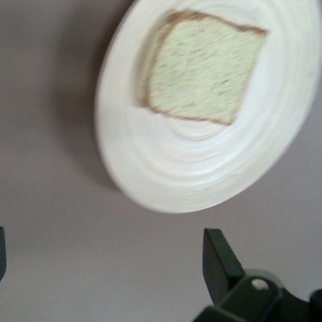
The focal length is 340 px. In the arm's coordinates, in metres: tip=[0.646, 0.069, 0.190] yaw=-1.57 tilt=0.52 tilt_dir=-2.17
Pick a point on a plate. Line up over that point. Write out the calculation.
Plate: pixel (278, 108)
Spot straight below the gripper: (30, 121)
Error right in the image ≈ 0.322 m
Error up in the image ≈ -0.035 m (as if seen from straight overhead; perspective puts the point's pixel above the landing spot)
Image right, in the arm's axes = (cos(yaw), sin(yaw)) = (cos(-1.57), sin(-1.57)) = (0.001, -1.000)
Image up, in the arm's axes = (-sin(yaw), cos(yaw)) = (1.000, 0.001)
Move = error right × image right + error up × image up = 0.322 × (0.001, -1.000) + (-0.035) × (1.000, 0.001) = (-0.035, -0.322) m
New position = tip + move = (0.646, 0.069) + (-0.035, -0.322) = (0.611, -0.253) m
Length of the move = √((-0.035)² + (-0.322)²) = 0.324 m
Already lined up (within 0.02 m)? 0.324 ≥ 0.02, so no
